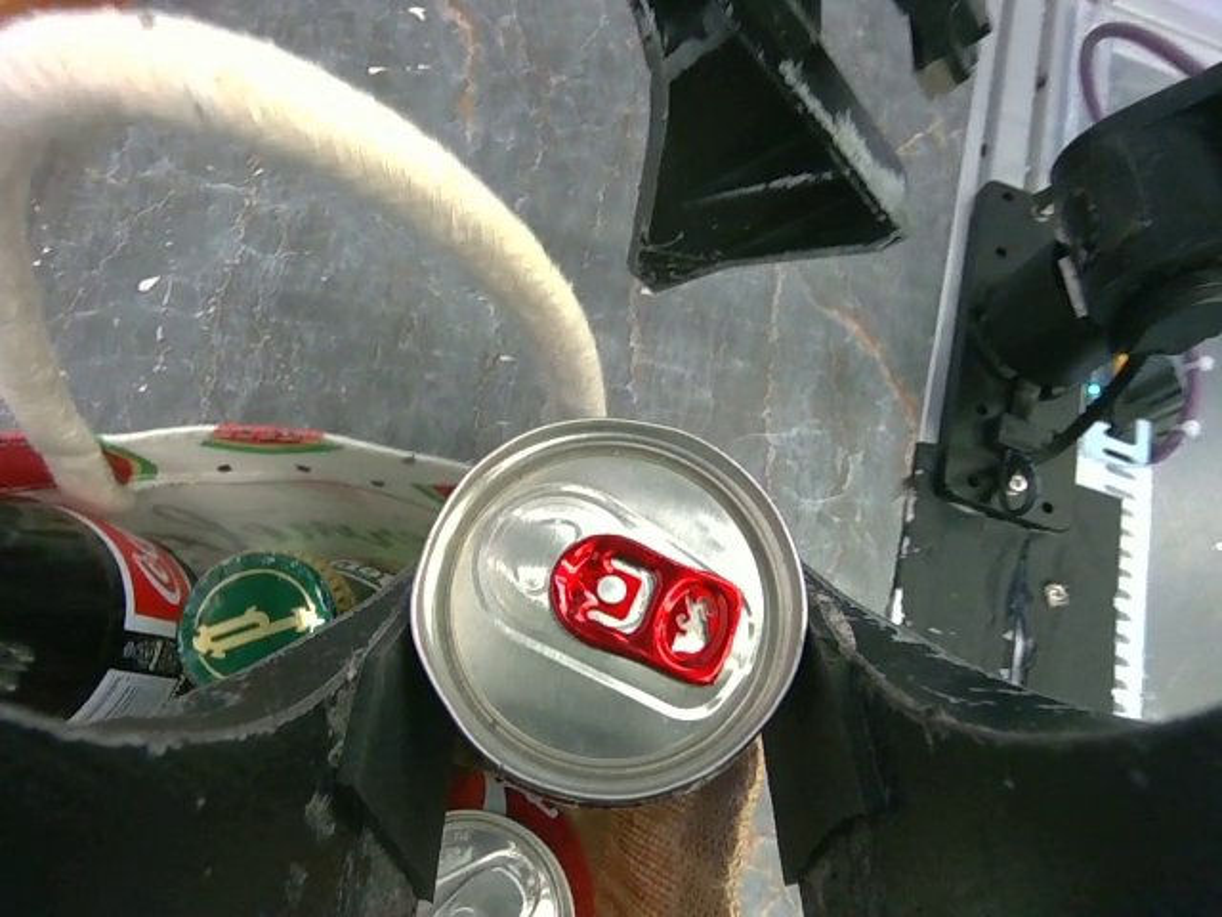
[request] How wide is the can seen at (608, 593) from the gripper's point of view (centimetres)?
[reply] around 5.1 centimetres
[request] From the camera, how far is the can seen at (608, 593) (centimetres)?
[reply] around 9.7 centimetres
